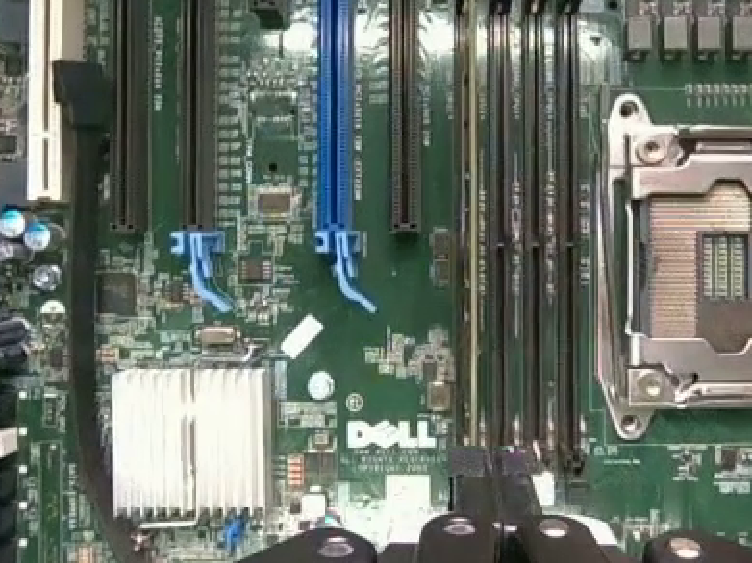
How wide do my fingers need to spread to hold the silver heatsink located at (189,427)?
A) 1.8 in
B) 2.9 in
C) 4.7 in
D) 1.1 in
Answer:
A
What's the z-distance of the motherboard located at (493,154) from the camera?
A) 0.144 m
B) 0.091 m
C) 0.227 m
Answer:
C
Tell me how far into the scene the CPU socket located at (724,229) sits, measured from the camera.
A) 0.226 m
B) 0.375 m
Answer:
A
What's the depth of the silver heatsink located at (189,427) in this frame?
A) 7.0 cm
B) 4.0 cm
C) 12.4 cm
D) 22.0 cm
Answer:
D
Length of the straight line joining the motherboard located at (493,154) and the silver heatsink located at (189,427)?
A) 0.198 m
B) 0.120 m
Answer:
B
